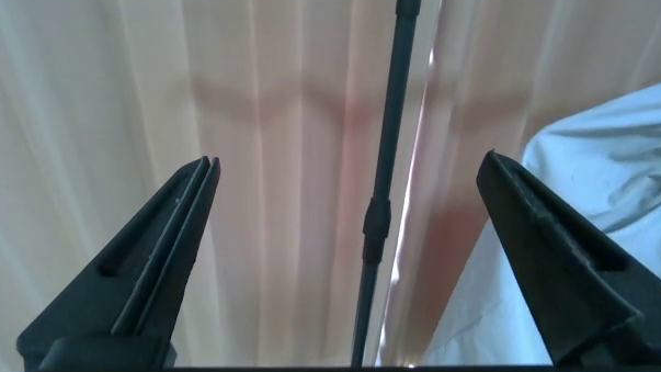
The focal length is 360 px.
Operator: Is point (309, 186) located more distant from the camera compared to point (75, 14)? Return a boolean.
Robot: true
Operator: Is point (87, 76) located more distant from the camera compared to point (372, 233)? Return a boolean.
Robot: true
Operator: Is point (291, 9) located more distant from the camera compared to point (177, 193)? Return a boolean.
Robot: true
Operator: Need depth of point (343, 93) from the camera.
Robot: The range from the camera to point (343, 93) is 57.9 centimeters.
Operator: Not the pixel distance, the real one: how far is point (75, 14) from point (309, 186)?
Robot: Going straight from point (75, 14) to point (309, 186) covers 43.5 centimeters.
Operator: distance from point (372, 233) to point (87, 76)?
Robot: Between point (372, 233) and point (87, 76), the distance is 48.5 centimeters.
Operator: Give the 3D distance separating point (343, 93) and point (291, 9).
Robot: The distance of point (343, 93) from point (291, 9) is about 15.0 centimeters.
